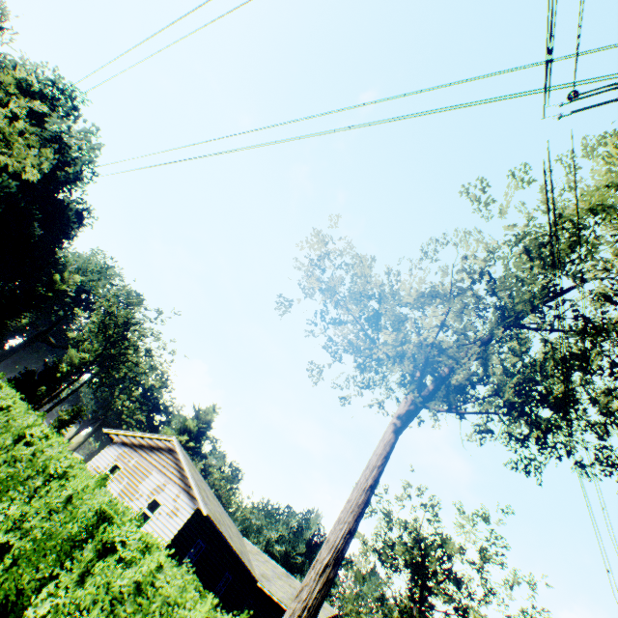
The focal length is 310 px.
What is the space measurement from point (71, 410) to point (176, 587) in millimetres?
57980

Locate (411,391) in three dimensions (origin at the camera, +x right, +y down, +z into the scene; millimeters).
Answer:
(3765, 3023, 11312)

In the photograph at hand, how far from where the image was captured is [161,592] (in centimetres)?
509

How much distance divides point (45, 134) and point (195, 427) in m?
55.2

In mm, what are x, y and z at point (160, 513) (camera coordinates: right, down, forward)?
(-8732, 12031, 18203)

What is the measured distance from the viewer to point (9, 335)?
75812 millimetres

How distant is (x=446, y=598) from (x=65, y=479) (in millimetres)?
36572

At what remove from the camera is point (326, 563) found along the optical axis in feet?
24.1

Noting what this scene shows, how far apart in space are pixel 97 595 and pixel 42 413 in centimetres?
851

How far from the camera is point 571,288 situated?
1145 centimetres

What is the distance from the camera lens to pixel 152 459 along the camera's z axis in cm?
2155

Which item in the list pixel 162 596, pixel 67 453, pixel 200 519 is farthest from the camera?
pixel 200 519

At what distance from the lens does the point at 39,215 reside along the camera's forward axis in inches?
1881

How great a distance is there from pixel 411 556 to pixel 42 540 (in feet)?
125

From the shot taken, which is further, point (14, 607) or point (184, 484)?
point (184, 484)

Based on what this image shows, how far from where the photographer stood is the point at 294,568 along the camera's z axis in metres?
61.9

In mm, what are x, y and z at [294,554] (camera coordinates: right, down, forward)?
(-2807, 49260, 61938)

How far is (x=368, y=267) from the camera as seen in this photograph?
642 inches

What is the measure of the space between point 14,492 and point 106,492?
2286 millimetres

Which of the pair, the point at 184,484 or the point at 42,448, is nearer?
the point at 42,448

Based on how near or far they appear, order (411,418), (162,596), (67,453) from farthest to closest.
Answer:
(411,418)
(67,453)
(162,596)

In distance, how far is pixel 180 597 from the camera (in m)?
5.09

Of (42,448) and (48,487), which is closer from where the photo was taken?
(48,487)
